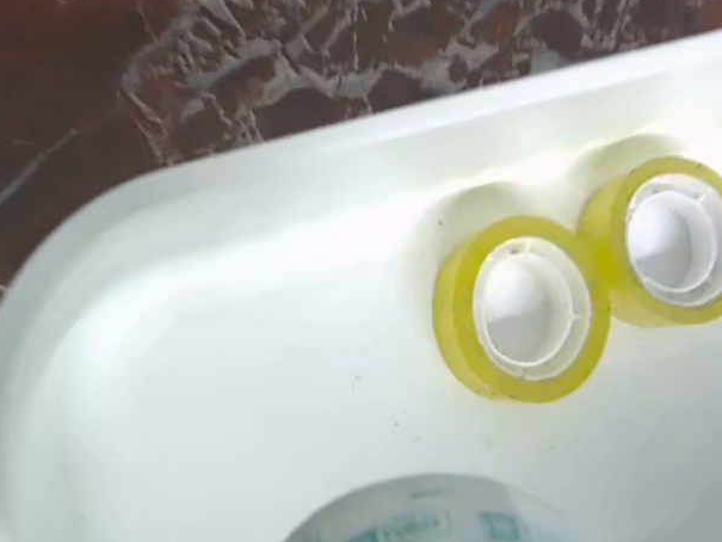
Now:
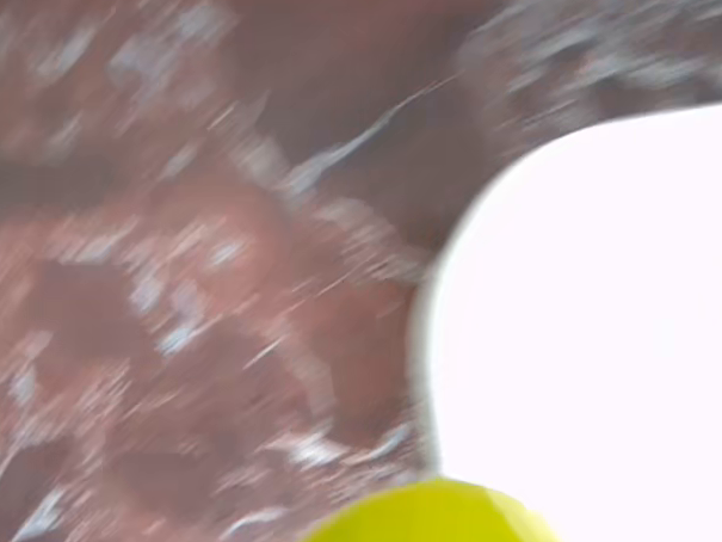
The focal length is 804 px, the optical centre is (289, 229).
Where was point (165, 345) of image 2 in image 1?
out of view
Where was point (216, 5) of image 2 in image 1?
out of view
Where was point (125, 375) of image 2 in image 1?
out of view
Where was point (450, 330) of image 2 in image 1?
out of view
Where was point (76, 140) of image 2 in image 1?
out of view
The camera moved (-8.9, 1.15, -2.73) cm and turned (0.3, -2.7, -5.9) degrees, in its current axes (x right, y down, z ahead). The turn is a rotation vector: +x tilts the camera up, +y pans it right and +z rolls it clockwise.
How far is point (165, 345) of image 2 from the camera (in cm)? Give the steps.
Same point in image 1: out of view, so can't triangulate
Depth ≈ 23.7 cm
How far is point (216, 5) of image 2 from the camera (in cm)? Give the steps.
Same point in image 1: out of view, so can't triangulate
Depth ≈ 25.0 cm
